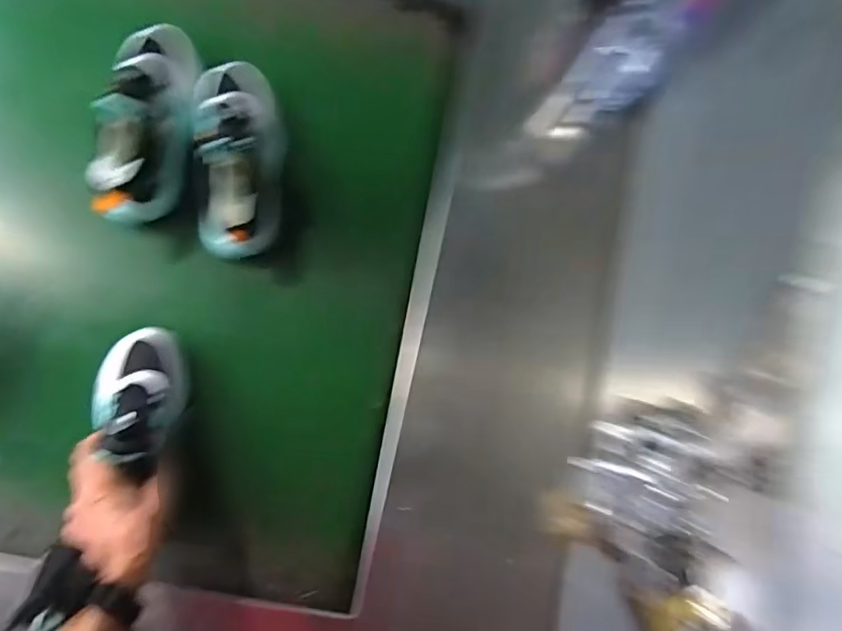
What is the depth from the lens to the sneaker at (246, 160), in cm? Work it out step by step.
Opposite edges: (240, 61), (240, 260)
True size parallel to the image plane ≈ 22.3 cm
Size in the image = 260 − 61 = 199 px
Focal length ≈ 550 px
Depth = focal length × true size / size in the image = 550 × 22.3 / 199 = 61.6 cm
